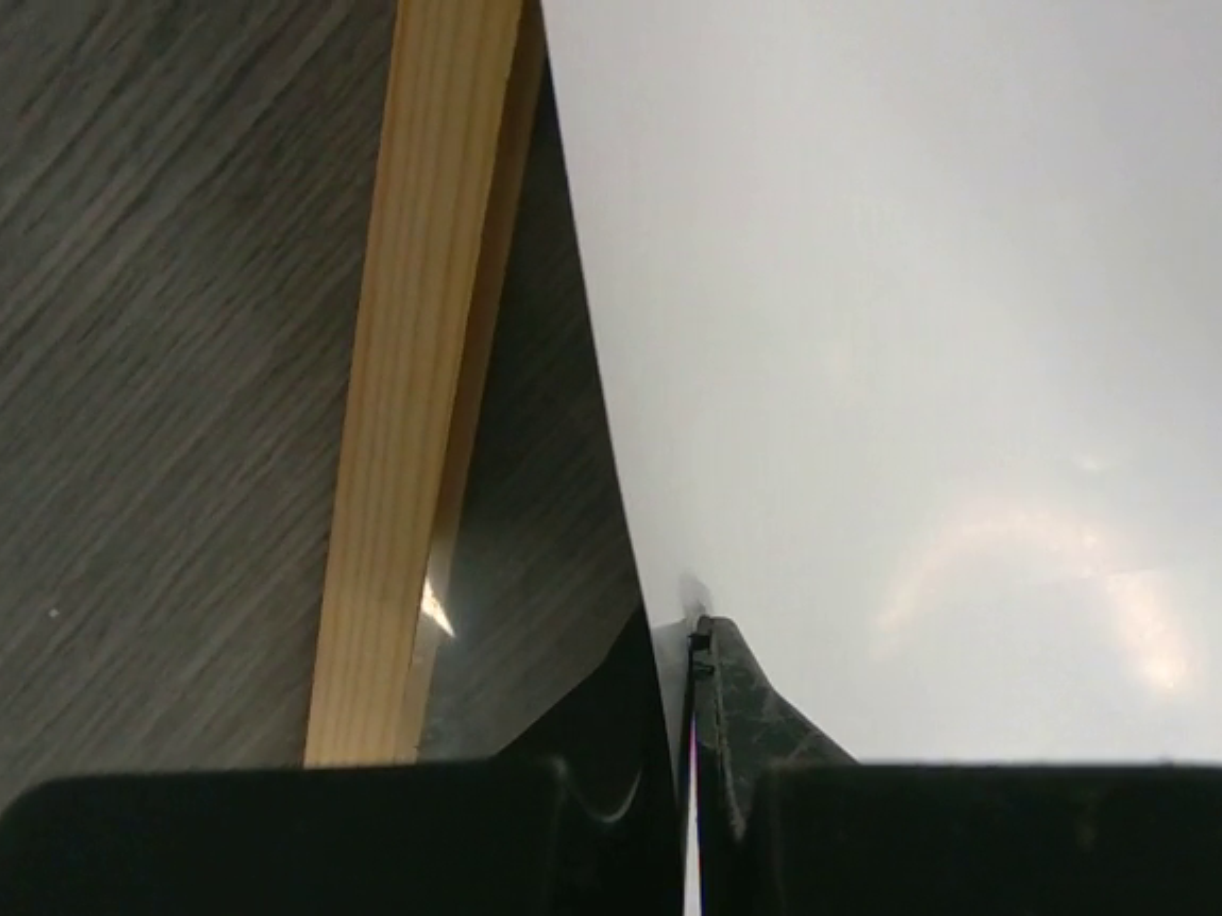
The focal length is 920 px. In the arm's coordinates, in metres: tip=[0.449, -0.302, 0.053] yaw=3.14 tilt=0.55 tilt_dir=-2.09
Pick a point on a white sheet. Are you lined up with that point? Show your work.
White sheet: pixel (1099, 292)
Going straight down, the gripper lands at: (642, 537)
Offset right in the picture ≈ 0.099 m
Offset up in the picture ≈ 0.043 m
Picture right, in the arm's axes = (cos(yaw), sin(yaw)) = (cos(3.14), sin(3.14)) = (-1.000, 0.002)
Picture up, in the arm's axes = (-sin(yaw), cos(yaw)) = (-0.002, -1.000)
Move = offset right * picture right + offset up * picture up = 0.099 * (-1.000, 0.002) + 0.043 * (-0.002, -1.000) = (-0.099, -0.043) m
Goal = tip + move = (0.449, -0.302) + (-0.099, -0.043) = (0.350, -0.345) m
Distance to move = sqrt((-0.099)^2 + (-0.043)^2) = 0.108 m
Lined up (within 0.02 m)? 0.108 >= 0.02, so no
